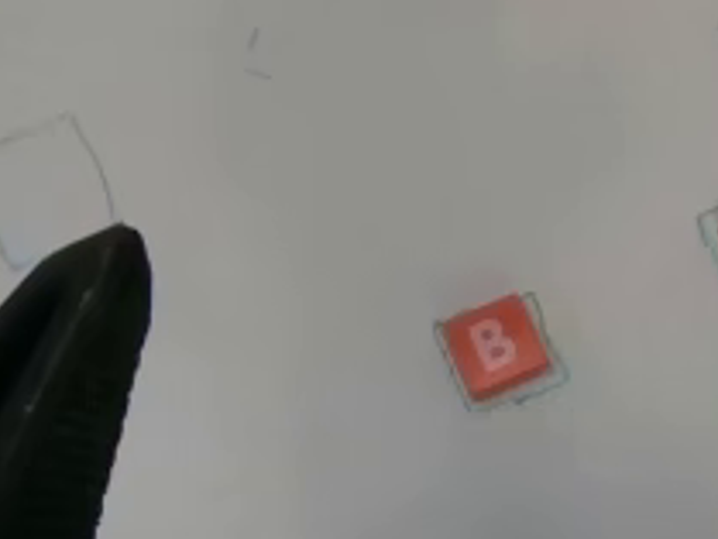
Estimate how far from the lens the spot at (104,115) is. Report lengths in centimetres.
approximately 43.1 centimetres

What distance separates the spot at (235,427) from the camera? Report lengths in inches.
approximately 16.0 inches

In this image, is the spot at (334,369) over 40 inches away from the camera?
no

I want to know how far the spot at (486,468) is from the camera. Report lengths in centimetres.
approximately 40.1 centimetres

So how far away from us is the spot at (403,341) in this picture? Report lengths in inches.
approximately 16.2 inches

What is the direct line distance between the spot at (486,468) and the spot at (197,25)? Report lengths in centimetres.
approximately 20.1 centimetres

